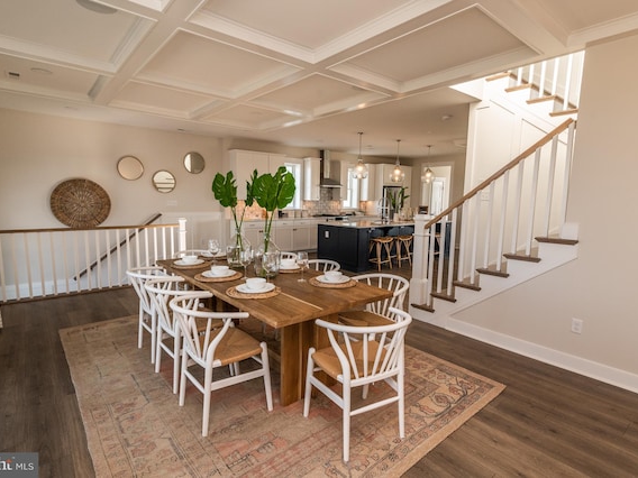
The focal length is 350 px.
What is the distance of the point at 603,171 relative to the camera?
269 centimetres

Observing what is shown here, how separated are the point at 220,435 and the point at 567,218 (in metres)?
3.06

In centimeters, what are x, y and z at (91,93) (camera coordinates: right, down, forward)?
(-277, -177, 431)

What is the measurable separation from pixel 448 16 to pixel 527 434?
2669 mm

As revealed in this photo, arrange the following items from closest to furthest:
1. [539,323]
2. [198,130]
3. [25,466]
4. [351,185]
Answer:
[25,466] → [539,323] → [198,130] → [351,185]

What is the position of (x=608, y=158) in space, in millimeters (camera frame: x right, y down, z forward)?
(2187, -608, 2663)

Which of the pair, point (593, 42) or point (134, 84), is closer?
point (593, 42)

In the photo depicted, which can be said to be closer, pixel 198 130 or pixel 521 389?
pixel 521 389

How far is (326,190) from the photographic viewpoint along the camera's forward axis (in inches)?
365

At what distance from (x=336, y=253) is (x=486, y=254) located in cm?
342

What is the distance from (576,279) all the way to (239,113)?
15.1ft

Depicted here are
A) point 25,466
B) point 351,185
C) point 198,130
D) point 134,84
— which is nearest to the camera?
point 25,466

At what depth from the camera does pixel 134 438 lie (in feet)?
6.69

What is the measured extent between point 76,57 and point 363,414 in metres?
3.86

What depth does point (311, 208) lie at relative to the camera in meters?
9.09

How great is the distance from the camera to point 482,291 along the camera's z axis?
346cm

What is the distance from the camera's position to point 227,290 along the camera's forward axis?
2449mm

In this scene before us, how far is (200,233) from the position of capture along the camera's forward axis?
277 inches

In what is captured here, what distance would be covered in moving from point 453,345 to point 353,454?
1.83 m

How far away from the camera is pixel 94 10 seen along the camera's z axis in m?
2.43

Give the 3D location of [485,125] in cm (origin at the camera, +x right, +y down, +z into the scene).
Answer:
(204, -140, 432)

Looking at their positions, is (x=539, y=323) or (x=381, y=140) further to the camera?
(x=381, y=140)

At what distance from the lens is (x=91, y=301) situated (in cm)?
456
